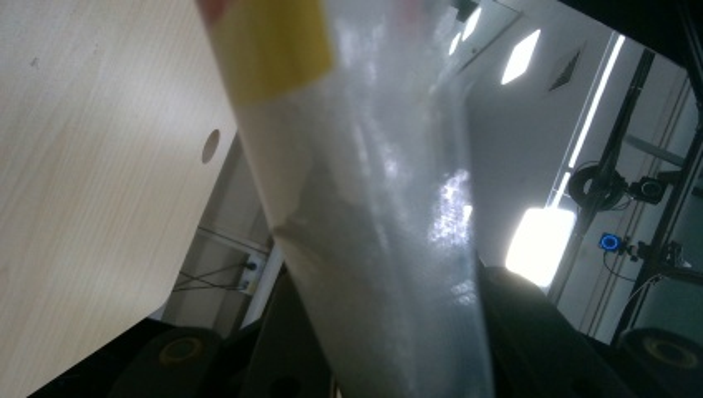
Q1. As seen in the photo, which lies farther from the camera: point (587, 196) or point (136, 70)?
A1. point (587, 196)

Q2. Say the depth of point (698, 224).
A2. approximately 101.9 cm

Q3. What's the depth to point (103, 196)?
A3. approximately 30.0 cm

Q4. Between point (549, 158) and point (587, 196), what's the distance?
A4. approximately 48.6 cm

